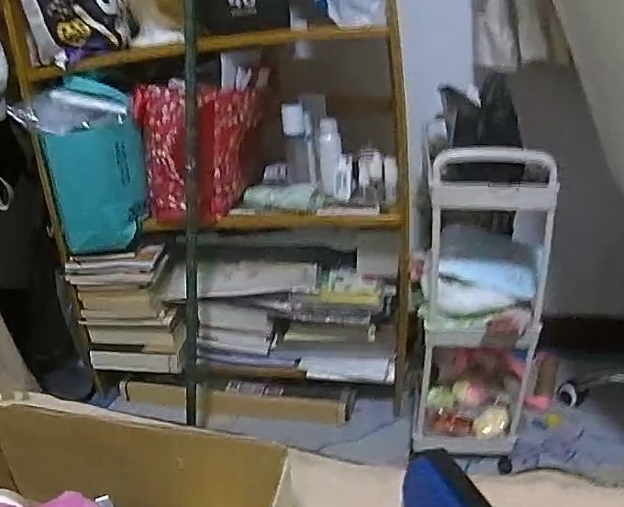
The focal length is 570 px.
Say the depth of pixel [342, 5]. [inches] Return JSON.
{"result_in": 34.4}
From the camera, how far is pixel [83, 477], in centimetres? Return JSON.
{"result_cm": 38.0}
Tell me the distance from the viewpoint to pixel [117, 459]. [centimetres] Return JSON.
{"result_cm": 36.7}
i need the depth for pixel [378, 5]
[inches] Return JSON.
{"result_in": 33.9}
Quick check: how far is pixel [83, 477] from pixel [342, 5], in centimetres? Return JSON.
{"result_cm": 79.4}
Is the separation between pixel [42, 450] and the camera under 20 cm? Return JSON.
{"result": false}
